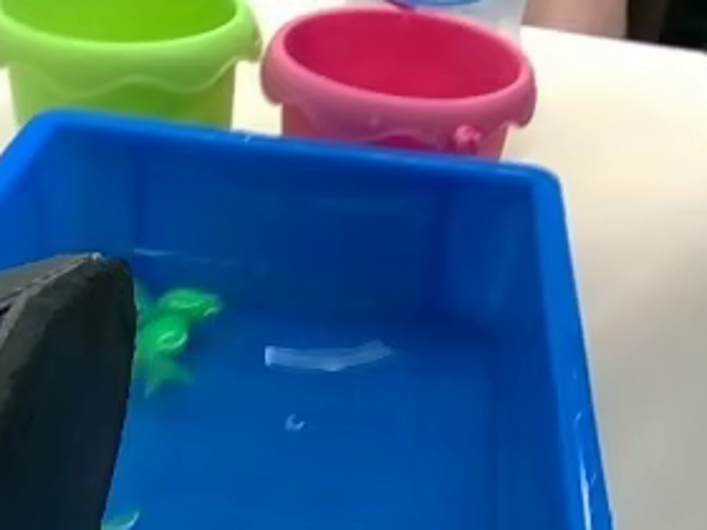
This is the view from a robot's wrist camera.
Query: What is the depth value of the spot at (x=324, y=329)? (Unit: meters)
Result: 0.364 meters.
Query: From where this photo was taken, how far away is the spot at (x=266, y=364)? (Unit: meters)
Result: 0.343 meters.
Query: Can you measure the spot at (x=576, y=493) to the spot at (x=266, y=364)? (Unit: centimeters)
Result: 15.4 centimeters.
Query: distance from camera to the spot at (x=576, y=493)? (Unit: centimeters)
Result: 21.2 centimeters.
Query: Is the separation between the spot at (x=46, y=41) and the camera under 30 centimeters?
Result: Nope.
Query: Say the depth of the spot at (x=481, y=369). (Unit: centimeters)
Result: 34.8 centimeters.
